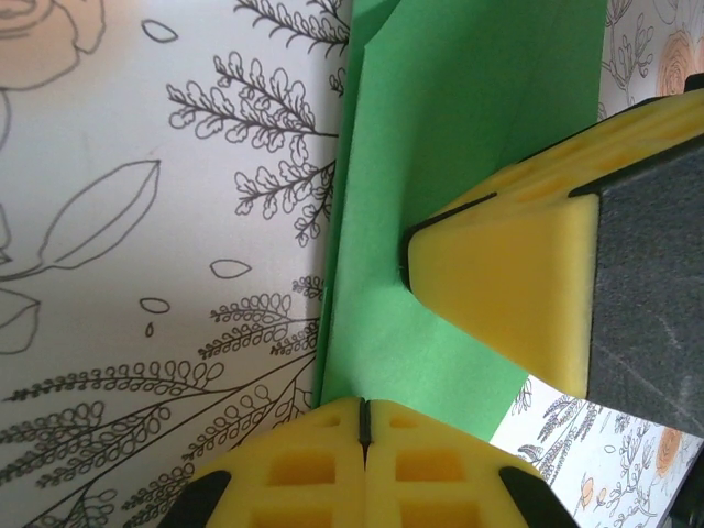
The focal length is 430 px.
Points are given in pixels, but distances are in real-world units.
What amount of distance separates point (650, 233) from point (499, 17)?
6.8 centimetres

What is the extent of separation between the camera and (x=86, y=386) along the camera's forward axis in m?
0.063

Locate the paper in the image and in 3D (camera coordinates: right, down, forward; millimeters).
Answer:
(440, 165), at (19, -23, 98)

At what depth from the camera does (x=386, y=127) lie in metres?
0.086

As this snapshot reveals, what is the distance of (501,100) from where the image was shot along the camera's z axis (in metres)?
0.108

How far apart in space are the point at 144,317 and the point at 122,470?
2.5 cm

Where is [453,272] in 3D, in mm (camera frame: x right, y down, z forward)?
(19, 1, 83)

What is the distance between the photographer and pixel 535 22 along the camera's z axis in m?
0.111

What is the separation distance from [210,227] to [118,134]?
0.019m

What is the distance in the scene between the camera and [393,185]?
3.52 inches

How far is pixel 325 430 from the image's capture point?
0.077 meters

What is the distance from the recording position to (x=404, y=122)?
8.8 centimetres

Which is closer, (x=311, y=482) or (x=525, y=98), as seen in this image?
(x=311, y=482)

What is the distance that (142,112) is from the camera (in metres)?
0.062

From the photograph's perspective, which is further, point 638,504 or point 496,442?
point 638,504

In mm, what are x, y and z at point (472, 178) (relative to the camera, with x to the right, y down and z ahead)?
(29, -21, 106)

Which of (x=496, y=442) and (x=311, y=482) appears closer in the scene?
(x=311, y=482)

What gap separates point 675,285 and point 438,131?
0.179 feet
